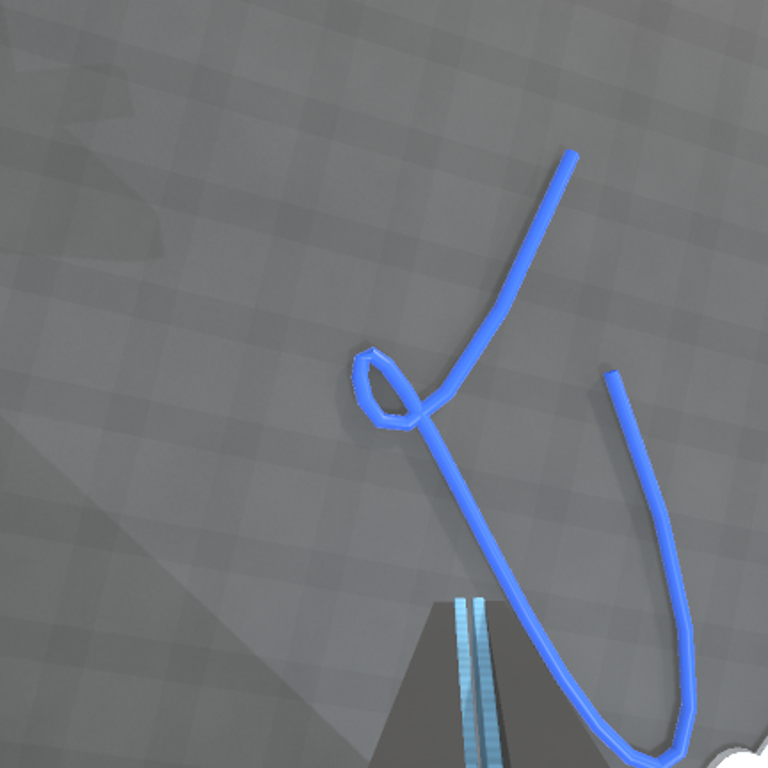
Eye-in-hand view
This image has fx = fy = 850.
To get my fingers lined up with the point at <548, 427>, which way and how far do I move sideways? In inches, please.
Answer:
My estimate is 1.1 inches to the right.
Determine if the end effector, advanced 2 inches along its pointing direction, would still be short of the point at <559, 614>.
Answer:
Yes.
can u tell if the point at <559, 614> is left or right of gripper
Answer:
It's right for the point at <559, 614>.
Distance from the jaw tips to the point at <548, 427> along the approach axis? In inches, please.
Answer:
I'd say 5.0 inches.
